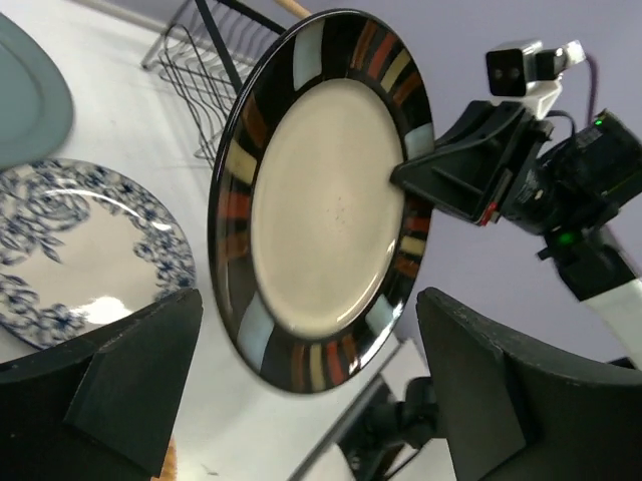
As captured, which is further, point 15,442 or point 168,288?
point 168,288

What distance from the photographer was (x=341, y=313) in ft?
0.902

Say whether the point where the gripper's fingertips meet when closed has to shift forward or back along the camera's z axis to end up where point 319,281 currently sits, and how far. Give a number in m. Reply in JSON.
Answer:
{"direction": "forward", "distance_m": 0.104}

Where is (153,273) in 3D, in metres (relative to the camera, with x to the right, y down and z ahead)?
(-0.193, 0.030, 0.445)

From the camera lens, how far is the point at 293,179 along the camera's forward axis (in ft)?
0.706

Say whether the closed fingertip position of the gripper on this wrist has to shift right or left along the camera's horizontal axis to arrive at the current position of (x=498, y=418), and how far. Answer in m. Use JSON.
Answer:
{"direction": "right", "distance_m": 0.042}

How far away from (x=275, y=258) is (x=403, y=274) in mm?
138

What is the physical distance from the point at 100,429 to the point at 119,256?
383 mm

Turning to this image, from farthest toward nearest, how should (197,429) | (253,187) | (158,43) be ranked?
(158,43)
(197,429)
(253,187)

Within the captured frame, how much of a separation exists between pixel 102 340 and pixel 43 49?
1.748 feet

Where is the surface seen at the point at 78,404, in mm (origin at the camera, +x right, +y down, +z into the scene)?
(-47, 30, 74)

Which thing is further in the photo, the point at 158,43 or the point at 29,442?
the point at 158,43

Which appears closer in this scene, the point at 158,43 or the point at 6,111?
the point at 6,111

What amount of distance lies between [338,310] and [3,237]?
302 mm

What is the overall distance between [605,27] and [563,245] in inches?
20.91

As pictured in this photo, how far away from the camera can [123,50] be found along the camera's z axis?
56.8cm

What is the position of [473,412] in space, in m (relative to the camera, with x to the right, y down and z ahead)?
(0.036, 0.040, 0.093)

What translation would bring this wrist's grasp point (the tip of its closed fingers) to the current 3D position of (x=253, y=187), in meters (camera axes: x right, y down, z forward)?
(-0.027, -0.044, 0.034)

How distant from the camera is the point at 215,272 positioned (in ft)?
0.532

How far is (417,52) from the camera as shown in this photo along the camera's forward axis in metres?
0.796

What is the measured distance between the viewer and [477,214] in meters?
0.313

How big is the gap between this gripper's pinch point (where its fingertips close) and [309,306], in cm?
10.0

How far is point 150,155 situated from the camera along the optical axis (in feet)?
1.726

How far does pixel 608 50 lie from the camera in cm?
65.3

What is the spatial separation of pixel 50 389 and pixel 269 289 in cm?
14.8

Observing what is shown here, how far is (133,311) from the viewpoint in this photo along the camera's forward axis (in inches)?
16.05

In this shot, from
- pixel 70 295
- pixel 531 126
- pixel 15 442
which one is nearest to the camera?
pixel 15 442
